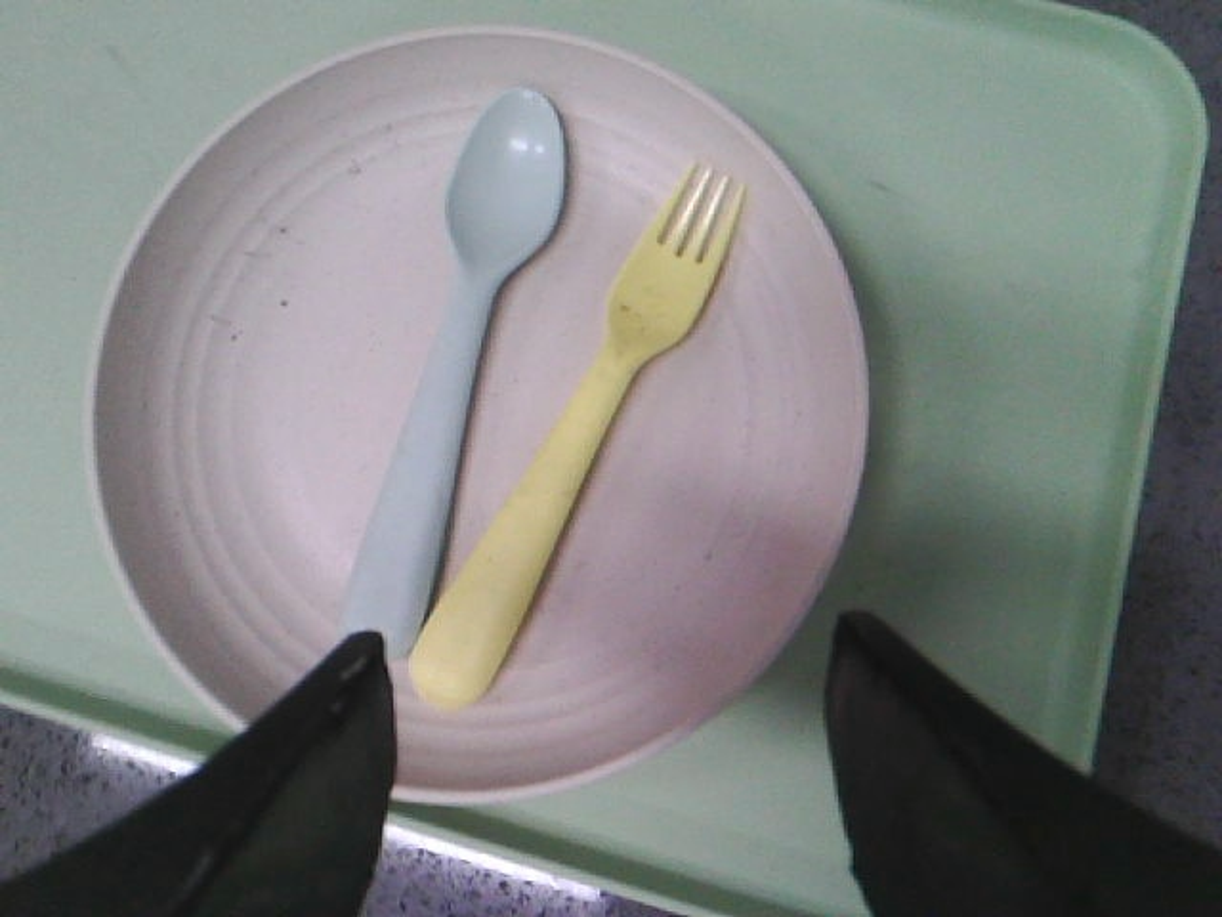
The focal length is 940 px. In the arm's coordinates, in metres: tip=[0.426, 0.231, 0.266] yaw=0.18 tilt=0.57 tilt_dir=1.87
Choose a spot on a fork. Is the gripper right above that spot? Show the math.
Fork: pixel (669, 276)
Where the gripper would land: (663, 664)
Gap right in the image ~ 0.004 m
Gap up in the image ~ 0.106 m
Image right, in the arm's axes = (cos(yaw), sin(yaw)) = (cos(0.18), sin(0.18)) = (0.984, 0.179)
Image up, in the arm's axes = (-sin(yaw), cos(yaw)) = (-0.179, 0.984)
Move = gap right * image right + gap up * image up = 0.004 * (0.984, 0.179) + 0.106 * (-0.179, 0.984) = (-0.015, 0.105) m
Target = tip + move = (0.426, 0.231) + (-0.015, 0.105) = (0.411, 0.336) m
Length of the move = sqrt((-0.015)**2 + 0.105**2) = 0.106 m
Lined up (within 0.02 m)? 0.106 >= 0.02, so no
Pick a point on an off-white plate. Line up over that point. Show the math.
Off-white plate: pixel (273, 316)
Where the gripper would land: (663, 664)
Gap right in the image ~ -0.108 m
Gap up in the image ~ 0.098 m
Image right, in the arm's axes = (cos(yaw), sin(yaw)) = (cos(0.18), sin(0.18)) = (0.984, 0.179)
Image up, in the arm's axes = (-sin(yaw), cos(yaw)) = (-0.179, 0.984)
Move = gap right * image right + gap up * image up = -0.108 * (0.984, 0.179) + 0.098 * (-0.179, 0.984) = (-0.124, 0.077) m
Target = tip + move = (0.426, 0.231) + (-0.124, 0.077) = (0.302, 0.308) m
Length of the move = sqrt((-0.124)**2 + 0.077**2) = 0.146 m
Already lined up (within 0.02 m)? 0.146 >= 0.02, so no
